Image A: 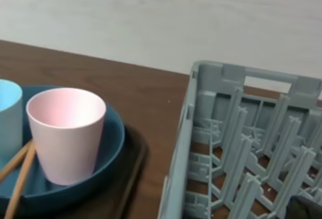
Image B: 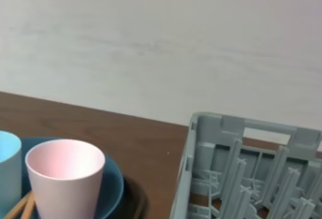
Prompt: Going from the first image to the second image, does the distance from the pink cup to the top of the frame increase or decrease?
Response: increase

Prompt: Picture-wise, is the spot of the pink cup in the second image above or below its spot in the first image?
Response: below

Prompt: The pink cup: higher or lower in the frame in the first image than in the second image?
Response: higher

